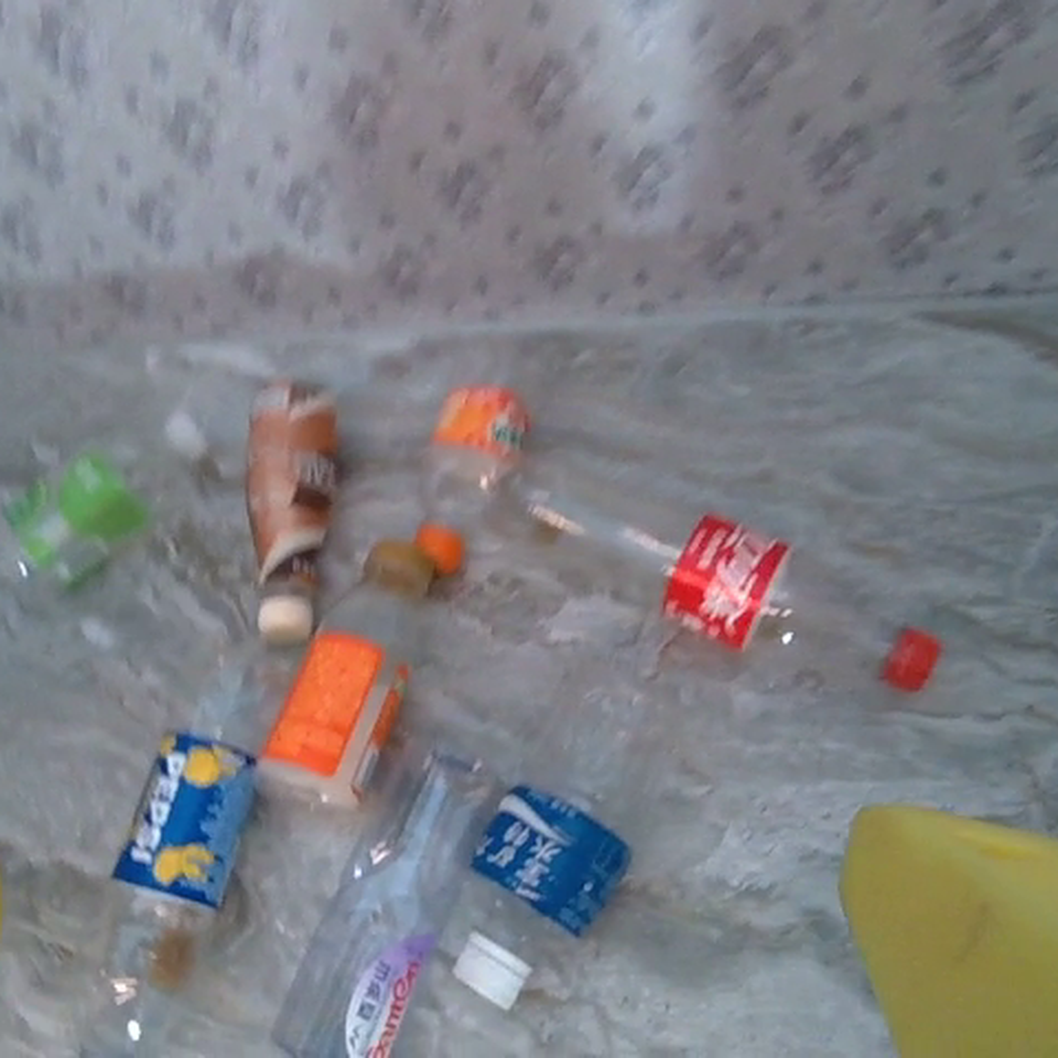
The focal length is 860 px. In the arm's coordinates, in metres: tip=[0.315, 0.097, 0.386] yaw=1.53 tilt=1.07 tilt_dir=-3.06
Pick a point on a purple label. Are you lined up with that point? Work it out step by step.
Purple label: at (386, 986)
Spot straight below the gripper: below the image
Gap right in the image ≈ -0.083 m
Gap up in the image ≈ 0.028 m
Image right, in the arm's axes = (cos(yaw), sin(yaw)) = (cos(1.53), sin(1.53)) = (0.041, 0.999)
Image up, in the arm's axes = (-sin(yaw), cos(yaw)) = (-0.999, 0.041)
Move = gap right × image right + gap up × image up = -0.083 × (0.041, 0.999) + 0.028 × (-0.999, 0.041) = (-0.031, -0.082) m
New position = tip + move = (0.315, 0.097) + (-0.031, -0.082) = (0.284, 0.015) m
Length of the move = √((-0.031)² + (-0.082)²) = 0.088 m
Lined up (within 0.02 m)? 0.088 ≥ 0.02, so no
